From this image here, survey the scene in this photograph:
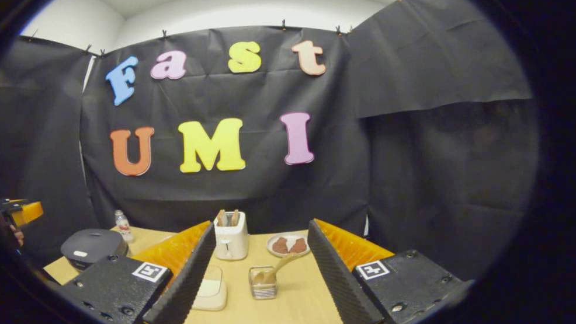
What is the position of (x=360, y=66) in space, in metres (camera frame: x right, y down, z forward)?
(0.473, -0.648, 0.956)

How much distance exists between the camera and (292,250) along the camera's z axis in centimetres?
69.8

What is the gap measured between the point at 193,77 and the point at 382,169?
122.4 cm

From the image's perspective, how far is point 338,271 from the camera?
85mm

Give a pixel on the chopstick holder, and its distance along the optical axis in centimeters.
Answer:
(263, 284), 40.7 centimeters

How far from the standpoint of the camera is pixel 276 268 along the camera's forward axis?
17.41 inches

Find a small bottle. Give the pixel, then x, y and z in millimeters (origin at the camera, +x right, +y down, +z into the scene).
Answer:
(120, 225), at (-728, 348, 542)

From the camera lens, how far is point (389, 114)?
2.812ft

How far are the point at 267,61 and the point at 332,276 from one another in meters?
1.147

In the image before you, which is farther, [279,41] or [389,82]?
[279,41]

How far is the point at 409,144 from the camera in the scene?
30.44 inches

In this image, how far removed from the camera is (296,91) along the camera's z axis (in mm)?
990

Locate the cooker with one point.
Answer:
(93,245)

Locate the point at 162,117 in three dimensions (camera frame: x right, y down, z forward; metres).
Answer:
(-0.682, -0.273, 0.831)

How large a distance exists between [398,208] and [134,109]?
1597mm

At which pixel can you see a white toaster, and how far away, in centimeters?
[231,236], 61.1 centimeters

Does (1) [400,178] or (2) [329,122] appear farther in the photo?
(2) [329,122]

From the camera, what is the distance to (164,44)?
0.773 meters

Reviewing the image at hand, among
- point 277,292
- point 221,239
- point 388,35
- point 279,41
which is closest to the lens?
point 277,292

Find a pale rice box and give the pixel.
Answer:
(212,294)

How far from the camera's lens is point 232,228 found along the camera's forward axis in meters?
0.630

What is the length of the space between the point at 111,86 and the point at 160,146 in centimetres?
63.6
